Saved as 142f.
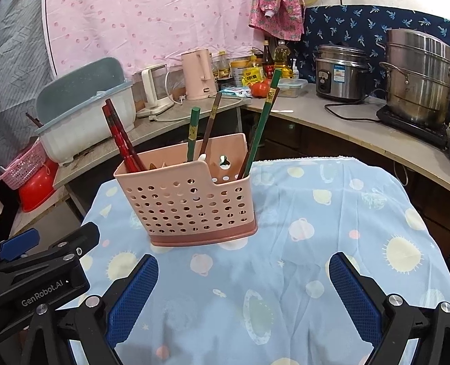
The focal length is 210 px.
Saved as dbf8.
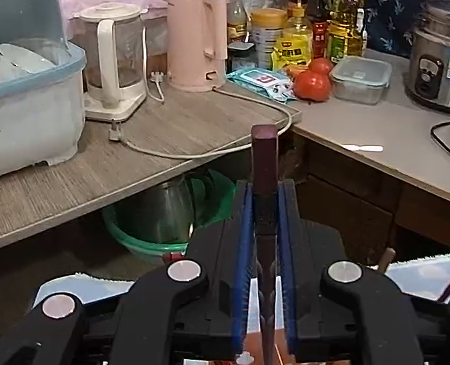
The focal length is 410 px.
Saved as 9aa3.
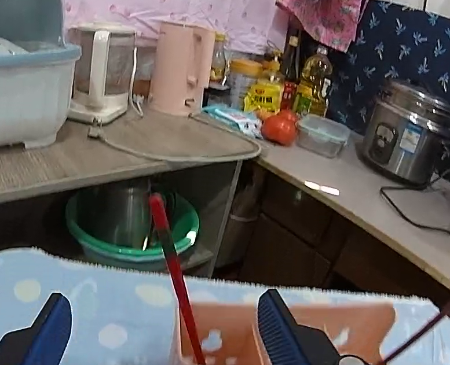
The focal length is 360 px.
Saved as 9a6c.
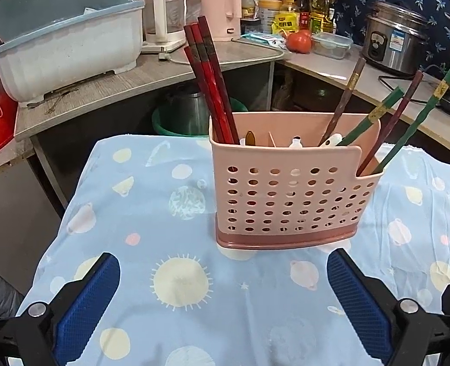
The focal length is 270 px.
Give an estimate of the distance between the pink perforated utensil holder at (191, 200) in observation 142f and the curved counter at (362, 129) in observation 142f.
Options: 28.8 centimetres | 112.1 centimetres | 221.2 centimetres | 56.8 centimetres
56.8 centimetres
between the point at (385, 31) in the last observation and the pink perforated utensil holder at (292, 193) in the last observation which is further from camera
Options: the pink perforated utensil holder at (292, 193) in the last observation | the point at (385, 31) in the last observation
the point at (385, 31) in the last observation
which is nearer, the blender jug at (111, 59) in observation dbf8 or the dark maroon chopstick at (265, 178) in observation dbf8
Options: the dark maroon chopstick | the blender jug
the dark maroon chopstick
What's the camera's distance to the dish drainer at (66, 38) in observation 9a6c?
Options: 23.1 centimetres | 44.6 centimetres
44.6 centimetres
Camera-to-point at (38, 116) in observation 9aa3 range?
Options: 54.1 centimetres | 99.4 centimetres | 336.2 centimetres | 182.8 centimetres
54.1 centimetres
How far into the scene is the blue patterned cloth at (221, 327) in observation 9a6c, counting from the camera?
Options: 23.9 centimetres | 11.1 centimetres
23.9 centimetres
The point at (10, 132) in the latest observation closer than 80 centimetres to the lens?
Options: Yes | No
Yes
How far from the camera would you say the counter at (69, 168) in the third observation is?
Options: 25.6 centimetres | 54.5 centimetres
54.5 centimetres
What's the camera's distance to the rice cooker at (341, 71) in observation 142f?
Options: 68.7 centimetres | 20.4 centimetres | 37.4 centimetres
68.7 centimetres
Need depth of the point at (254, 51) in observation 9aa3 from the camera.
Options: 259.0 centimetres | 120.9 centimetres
120.9 centimetres
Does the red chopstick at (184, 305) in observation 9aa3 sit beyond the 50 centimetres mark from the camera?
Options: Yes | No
No
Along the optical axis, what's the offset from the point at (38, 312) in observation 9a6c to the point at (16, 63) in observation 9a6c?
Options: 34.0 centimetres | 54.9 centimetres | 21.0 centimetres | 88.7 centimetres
34.0 centimetres
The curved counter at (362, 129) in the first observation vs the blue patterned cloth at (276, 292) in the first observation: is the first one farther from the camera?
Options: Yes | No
Yes
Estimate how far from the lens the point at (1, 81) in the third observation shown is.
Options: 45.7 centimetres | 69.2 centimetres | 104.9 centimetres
45.7 centimetres
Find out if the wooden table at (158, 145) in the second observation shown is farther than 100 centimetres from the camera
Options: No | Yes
No
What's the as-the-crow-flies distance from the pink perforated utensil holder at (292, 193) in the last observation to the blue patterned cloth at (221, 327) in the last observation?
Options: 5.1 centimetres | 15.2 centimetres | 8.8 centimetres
15.2 centimetres
